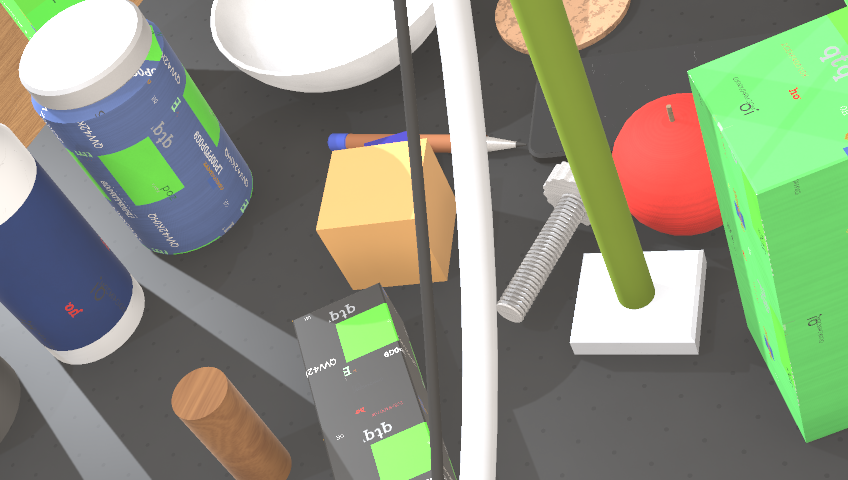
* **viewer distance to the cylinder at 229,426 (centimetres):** 61.4
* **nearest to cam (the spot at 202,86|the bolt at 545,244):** bolt at 545,244
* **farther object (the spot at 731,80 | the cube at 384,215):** cube at 384,215
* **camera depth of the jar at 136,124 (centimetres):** 70.0
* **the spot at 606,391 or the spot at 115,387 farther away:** spot at 115,387
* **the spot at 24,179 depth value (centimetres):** 67.1
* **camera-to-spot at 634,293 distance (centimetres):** 62.8
